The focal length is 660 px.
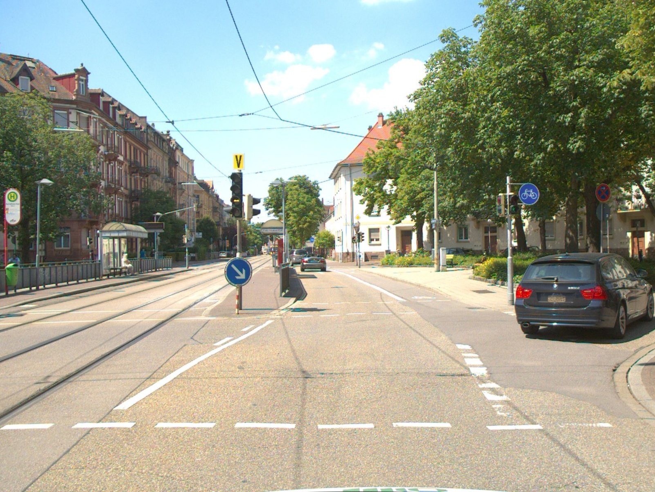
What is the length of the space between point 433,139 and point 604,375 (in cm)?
1759

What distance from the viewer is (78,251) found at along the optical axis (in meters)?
67.3

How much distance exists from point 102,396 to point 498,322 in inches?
356

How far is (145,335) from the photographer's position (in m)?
12.7

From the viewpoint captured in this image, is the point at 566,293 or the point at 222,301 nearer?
the point at 566,293

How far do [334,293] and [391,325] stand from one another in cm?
1050

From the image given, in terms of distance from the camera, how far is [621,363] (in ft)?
29.6

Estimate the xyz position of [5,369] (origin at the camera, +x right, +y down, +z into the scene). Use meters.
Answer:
(-4.30, 1.57, 9.08)

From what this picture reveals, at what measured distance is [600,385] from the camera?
296 inches

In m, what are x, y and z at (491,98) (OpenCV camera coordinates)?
(5.75, -4.90, 22.85)

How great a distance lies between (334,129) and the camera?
38.5 m

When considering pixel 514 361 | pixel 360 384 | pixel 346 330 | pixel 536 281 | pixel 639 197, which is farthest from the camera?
pixel 639 197

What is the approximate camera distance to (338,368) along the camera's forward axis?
342 inches

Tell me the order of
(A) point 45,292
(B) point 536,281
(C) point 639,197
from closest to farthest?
(B) point 536,281 < (A) point 45,292 < (C) point 639,197

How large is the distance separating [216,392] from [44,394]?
75.7 inches

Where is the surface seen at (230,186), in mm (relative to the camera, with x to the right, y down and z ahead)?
(-2351, -1374, 16141)

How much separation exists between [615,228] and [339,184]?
30913 mm

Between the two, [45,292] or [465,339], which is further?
[45,292]

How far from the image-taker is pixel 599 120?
21413 millimetres

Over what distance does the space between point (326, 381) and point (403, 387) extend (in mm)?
933

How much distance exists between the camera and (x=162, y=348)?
10.7 metres

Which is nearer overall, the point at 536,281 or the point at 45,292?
the point at 536,281

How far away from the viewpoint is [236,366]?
8.93 meters
